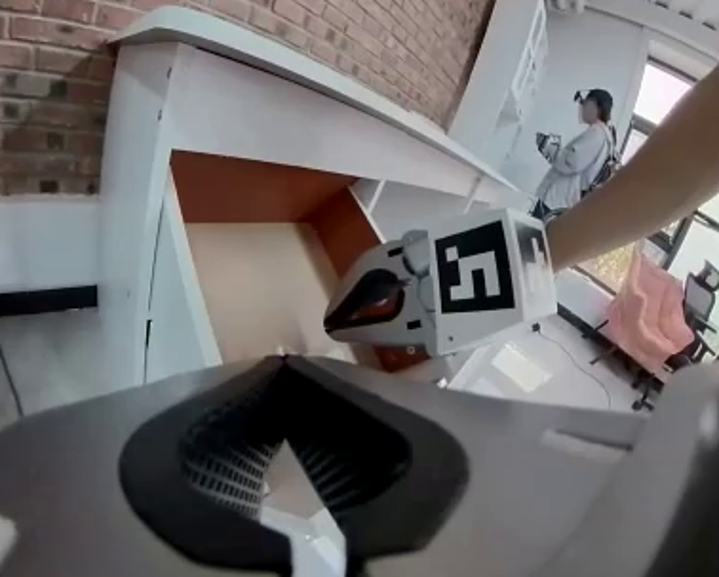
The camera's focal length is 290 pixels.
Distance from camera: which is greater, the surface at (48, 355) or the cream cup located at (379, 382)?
No cream cup in this image.
Is a white cabinet in the frame?
Yes.
